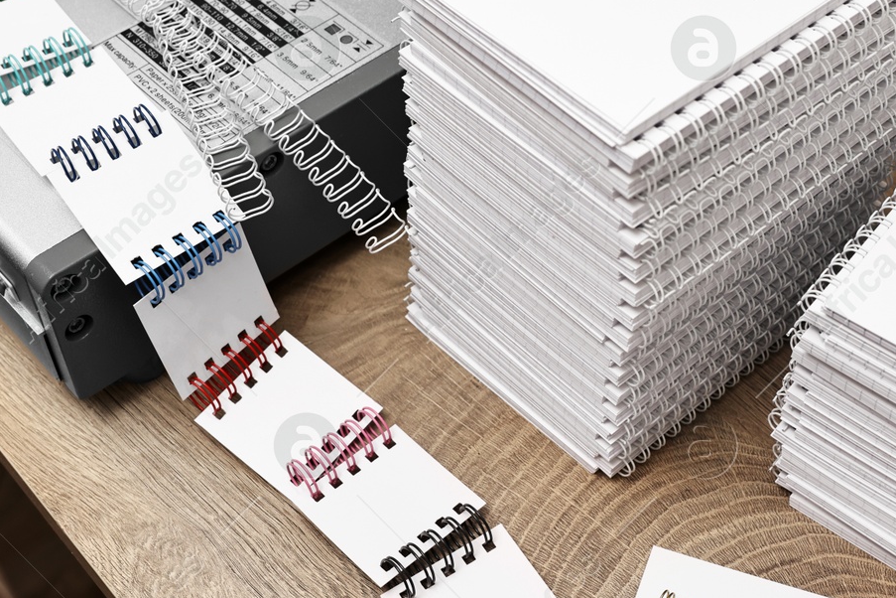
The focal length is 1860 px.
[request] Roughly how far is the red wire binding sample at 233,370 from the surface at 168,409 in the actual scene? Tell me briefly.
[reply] Somewhere around 3.0 centimetres.
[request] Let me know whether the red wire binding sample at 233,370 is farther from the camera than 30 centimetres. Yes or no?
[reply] Yes.
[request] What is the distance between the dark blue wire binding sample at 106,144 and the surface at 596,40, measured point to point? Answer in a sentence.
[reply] It's about 20.5 centimetres.
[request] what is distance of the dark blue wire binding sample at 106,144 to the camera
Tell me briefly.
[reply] Estimated at 72.0 centimetres.
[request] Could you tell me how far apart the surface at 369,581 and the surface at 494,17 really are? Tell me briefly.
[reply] Just about 21.5 centimetres.
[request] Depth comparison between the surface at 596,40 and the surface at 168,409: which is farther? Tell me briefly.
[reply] the surface at 168,409
